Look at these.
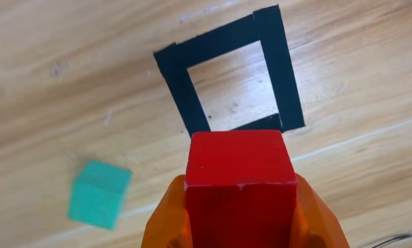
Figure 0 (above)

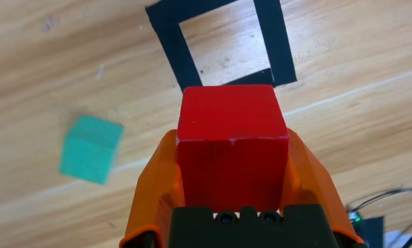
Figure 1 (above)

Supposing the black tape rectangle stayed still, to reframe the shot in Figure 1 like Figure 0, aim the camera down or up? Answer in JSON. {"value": "up"}
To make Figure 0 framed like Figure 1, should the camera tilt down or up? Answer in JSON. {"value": "down"}
